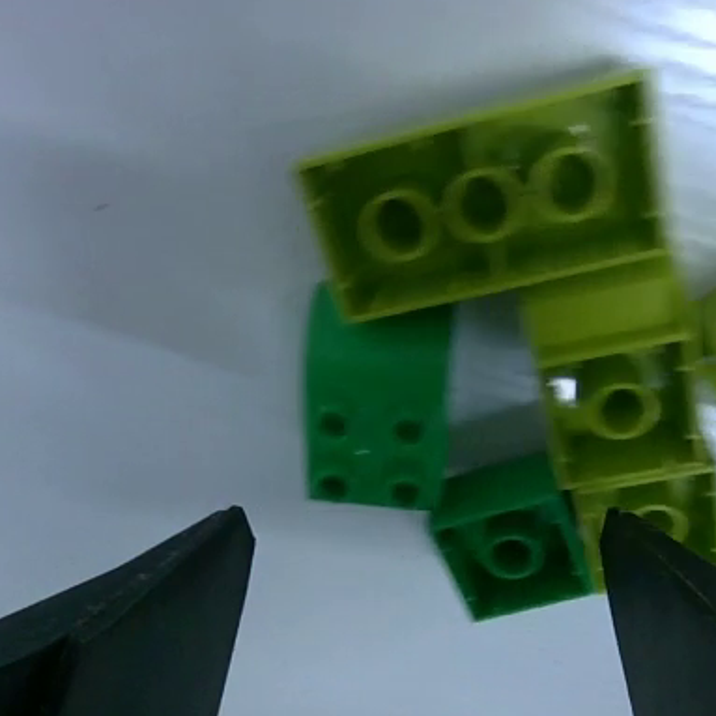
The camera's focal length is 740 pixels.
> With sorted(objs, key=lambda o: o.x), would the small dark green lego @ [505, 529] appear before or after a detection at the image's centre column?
after
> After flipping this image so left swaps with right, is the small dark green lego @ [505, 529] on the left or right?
left
